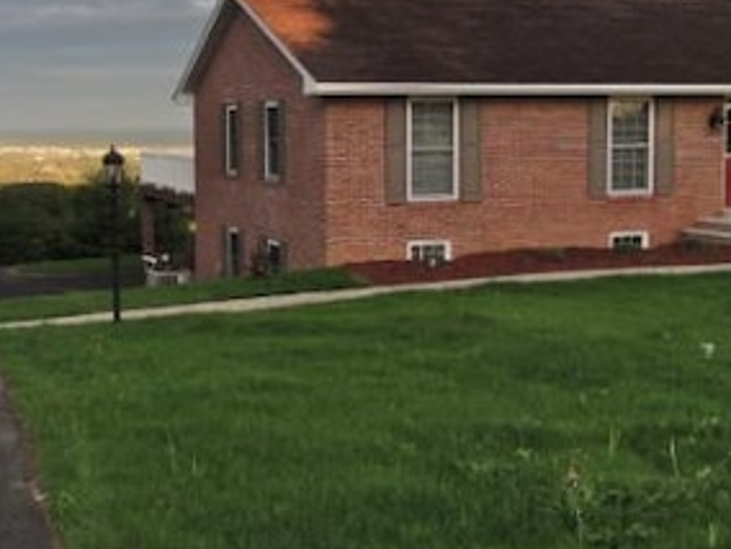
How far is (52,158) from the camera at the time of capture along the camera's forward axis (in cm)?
5226

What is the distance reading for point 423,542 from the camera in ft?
17.7

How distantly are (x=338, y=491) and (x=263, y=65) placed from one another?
15.5 meters

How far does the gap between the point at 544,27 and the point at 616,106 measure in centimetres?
266

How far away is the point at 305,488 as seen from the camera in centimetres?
620

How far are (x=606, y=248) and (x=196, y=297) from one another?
306 inches

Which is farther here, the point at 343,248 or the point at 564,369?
the point at 343,248

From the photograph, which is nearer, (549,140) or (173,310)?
(173,310)

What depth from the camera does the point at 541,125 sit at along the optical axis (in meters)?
19.7

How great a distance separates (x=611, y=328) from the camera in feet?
39.2

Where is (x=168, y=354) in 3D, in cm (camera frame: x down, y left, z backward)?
(78, 194, -1095)

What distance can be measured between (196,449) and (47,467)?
0.94 metres

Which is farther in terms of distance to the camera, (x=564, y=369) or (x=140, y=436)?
(x=564, y=369)

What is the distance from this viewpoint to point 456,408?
819 cm

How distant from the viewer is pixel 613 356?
1008cm

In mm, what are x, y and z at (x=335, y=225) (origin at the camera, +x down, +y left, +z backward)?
(-813, 500, -18480)

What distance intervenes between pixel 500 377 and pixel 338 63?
10.3 meters

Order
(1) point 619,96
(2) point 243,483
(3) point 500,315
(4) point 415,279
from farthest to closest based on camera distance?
(1) point 619,96, (4) point 415,279, (3) point 500,315, (2) point 243,483

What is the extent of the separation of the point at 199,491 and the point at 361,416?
6.45 ft

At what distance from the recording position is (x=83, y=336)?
1280 centimetres

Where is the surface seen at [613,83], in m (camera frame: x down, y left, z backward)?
(-3.35, -4.32, -19.89)

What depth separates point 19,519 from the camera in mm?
6098

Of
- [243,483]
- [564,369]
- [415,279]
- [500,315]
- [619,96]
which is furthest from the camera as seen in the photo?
[619,96]
